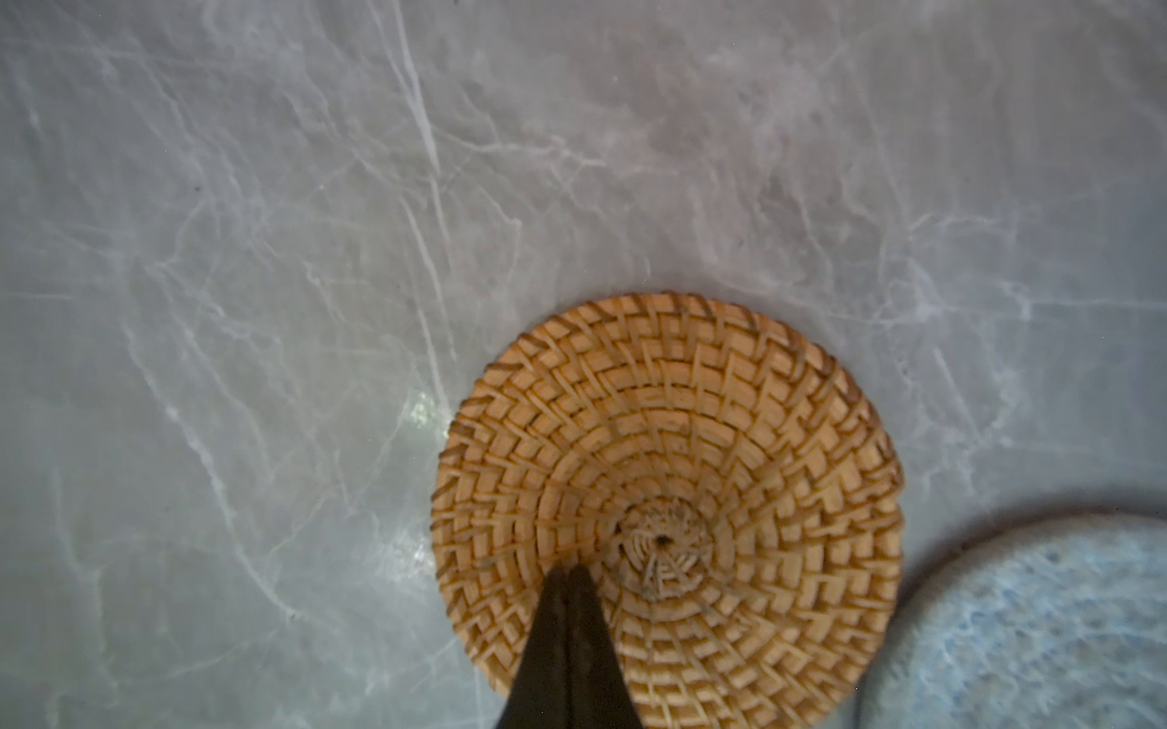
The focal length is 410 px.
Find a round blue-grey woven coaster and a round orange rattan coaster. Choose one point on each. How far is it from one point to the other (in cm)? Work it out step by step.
Round blue-grey woven coaster: at (1027, 641), depth ≈ 9.0 cm
Round orange rattan coaster: at (666, 446), depth ≈ 9.1 cm
Difference across the image ≈ 8.9 cm
Depth difference = 9.1 - 9.0 = 0.1 cm
Distance = √(difference across the image² + depth difference²) = √(8.9² + 0.1²) = 8.9 cm
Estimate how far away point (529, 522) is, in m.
0.095
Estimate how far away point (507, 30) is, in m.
0.094
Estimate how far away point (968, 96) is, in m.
0.088
